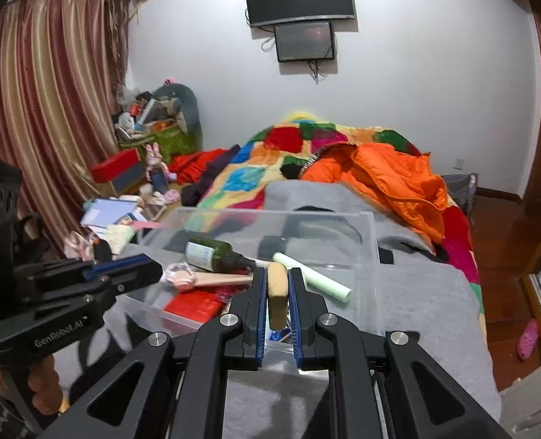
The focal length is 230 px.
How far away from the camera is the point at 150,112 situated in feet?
5.207

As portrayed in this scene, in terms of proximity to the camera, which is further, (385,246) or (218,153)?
(218,153)

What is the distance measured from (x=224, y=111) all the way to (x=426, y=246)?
1.818 m

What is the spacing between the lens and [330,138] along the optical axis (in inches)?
31.97

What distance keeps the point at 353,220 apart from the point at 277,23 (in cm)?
163.1

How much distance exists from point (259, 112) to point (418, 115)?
1.242 m

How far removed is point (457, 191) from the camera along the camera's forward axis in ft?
3.916

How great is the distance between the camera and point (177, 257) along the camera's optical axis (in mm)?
306

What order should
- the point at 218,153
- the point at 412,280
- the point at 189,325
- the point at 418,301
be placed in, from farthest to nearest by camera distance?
the point at 218,153, the point at 412,280, the point at 418,301, the point at 189,325

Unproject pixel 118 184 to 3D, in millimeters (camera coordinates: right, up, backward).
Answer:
(-834, 192, -1053)

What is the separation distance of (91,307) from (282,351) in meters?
0.115

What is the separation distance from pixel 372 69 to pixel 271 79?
0.748 m

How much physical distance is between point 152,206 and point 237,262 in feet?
3.025

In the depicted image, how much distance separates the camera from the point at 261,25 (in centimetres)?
119.1

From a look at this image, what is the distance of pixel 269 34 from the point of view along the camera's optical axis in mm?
1273

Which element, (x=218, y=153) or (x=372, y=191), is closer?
(x=372, y=191)

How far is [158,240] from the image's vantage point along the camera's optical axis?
27.1 cm

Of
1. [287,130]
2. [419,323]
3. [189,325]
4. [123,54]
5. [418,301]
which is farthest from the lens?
[123,54]

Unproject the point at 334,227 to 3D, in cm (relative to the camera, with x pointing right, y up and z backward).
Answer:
(7.1, -0.9, -25.0)

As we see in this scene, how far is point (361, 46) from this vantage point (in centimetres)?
115.1

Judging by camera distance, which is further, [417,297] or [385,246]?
[385,246]

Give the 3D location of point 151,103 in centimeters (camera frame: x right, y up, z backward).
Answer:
(-99.7, 97.2, -156.6)

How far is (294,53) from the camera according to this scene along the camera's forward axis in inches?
49.72
